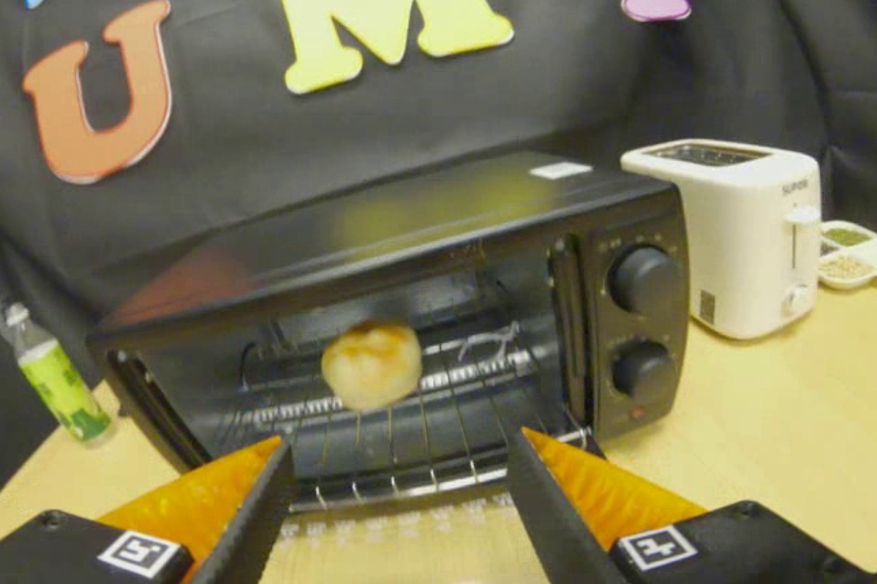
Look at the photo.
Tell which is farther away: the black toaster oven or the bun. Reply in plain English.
In this photo, of the black toaster oven and the bun, the more distant one is the bun.
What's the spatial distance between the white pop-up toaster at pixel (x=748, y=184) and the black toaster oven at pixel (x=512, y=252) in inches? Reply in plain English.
A straight line from the white pop-up toaster at pixel (x=748, y=184) to the black toaster oven at pixel (x=512, y=252) would be 8.7 inches long.
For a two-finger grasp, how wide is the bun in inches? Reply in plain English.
The bun has a width of 2.4 inches.
